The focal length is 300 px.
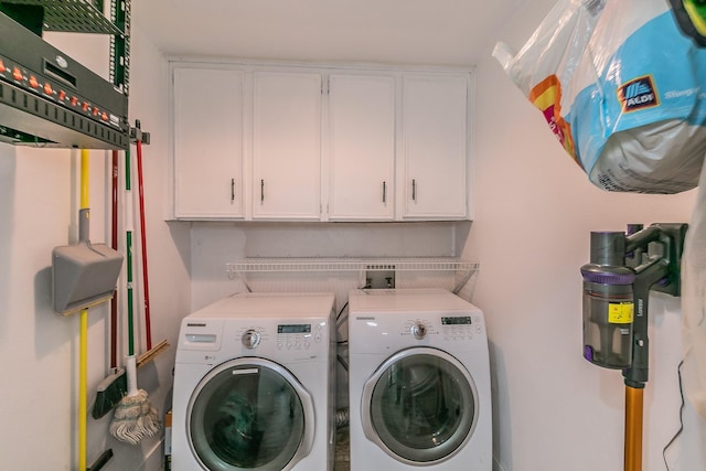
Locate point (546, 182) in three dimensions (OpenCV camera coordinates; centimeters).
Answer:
(79, -22, 122)

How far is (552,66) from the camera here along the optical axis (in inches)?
23.4

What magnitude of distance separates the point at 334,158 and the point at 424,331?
3.65 feet

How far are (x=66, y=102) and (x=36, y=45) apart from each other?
105mm

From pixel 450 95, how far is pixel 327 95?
771 mm

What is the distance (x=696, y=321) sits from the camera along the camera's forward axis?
0.44 m

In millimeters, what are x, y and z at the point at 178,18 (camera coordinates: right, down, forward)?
(-854, -1062, 1467)

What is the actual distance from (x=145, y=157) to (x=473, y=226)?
1.94m

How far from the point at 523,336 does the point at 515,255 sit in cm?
38

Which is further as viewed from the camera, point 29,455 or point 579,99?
point 29,455

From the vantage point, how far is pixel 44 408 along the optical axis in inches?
40.0

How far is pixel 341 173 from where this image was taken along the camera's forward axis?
185cm

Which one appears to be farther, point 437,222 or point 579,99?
point 437,222

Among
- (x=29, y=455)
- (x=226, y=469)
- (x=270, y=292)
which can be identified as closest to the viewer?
(x=29, y=455)

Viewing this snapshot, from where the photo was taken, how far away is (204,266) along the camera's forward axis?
213 cm

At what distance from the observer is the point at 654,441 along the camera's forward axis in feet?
2.64

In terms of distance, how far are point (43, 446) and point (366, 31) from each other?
2.15 meters

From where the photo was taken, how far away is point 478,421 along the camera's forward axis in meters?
1.39

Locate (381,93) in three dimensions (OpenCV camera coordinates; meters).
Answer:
(0.17, -0.88, 1.85)

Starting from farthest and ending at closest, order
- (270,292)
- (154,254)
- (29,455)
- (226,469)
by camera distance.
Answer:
(270,292)
(154,254)
(226,469)
(29,455)

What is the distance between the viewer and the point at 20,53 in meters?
0.55

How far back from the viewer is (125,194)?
4.42 feet

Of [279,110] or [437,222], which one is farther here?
[437,222]
